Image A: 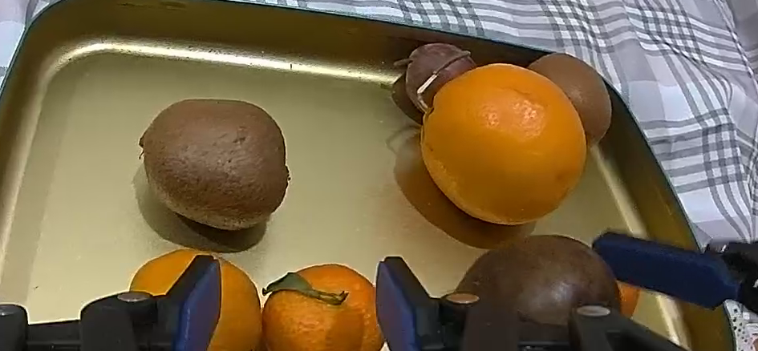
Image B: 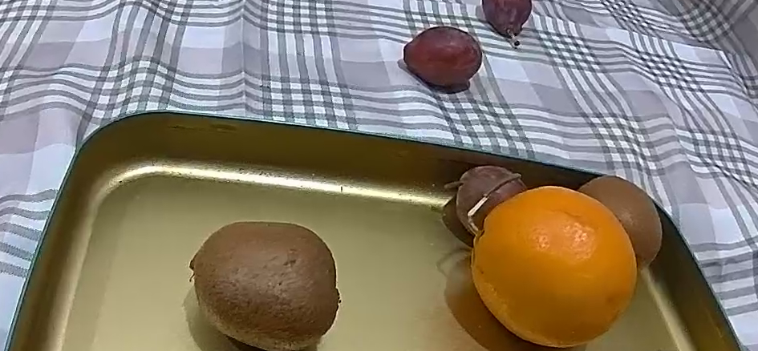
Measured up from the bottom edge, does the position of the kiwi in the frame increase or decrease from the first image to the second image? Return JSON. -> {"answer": "decrease"}
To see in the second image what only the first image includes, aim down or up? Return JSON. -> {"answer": "down"}
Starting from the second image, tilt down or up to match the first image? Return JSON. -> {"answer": "down"}
